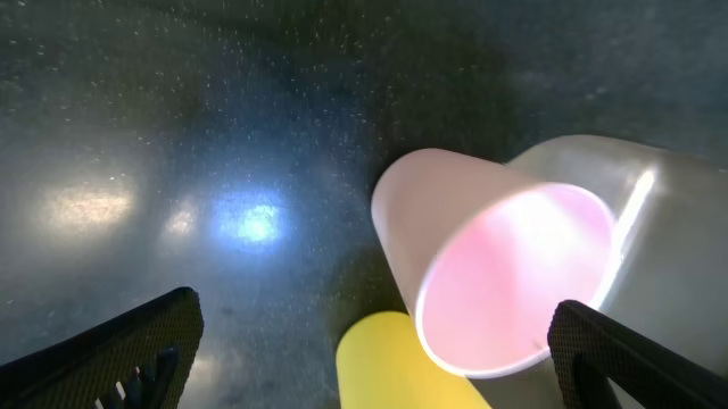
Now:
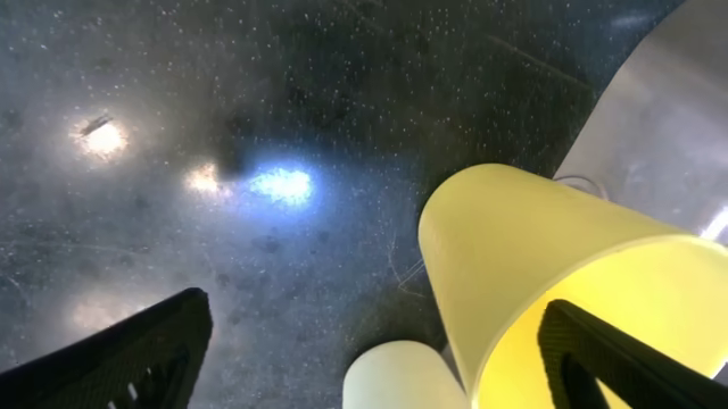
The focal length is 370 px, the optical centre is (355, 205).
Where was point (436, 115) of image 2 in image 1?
[323, 293]
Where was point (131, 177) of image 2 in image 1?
hidden
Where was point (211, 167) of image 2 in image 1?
hidden
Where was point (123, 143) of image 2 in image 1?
hidden
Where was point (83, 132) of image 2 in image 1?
hidden
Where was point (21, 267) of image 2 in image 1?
out of view
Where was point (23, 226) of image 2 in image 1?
out of view
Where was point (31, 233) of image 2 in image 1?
out of view
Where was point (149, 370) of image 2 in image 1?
on the gripper
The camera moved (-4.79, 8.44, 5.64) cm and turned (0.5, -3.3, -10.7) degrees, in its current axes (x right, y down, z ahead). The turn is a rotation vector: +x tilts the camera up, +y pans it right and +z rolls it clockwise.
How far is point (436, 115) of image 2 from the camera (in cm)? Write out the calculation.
In image 1: (323, 293)
Lens distortion: small
Without the rotation = (323, 293) rotated by (-0.5, 3.3, 10.7) degrees = (328, 291)
Shift in y = 291 − 115 = 176 px
Pixels from centre = 291 − 205 = 86 px
Depth = (focal length × move down − pixels from centre × move ahead) / shift = (370 × 8.44 − 86 × 5.64) / 176 = (3122.8 − 485.04) / 176 = 2637.76 / 176 = 15.0 cm
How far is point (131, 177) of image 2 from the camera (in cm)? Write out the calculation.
In image 1: hidden, so can't triangulate
Depth ≈ 13.6 cm
